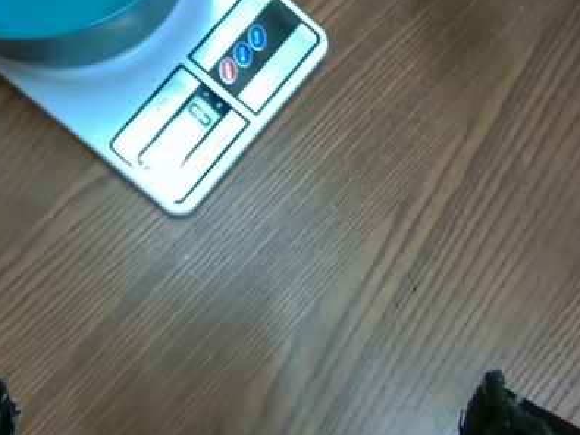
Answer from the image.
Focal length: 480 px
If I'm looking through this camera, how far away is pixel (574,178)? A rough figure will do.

~33 centimetres

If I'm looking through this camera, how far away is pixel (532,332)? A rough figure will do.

~31 centimetres

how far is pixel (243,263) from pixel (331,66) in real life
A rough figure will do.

~14 centimetres

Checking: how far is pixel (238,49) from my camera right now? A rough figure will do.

~30 centimetres

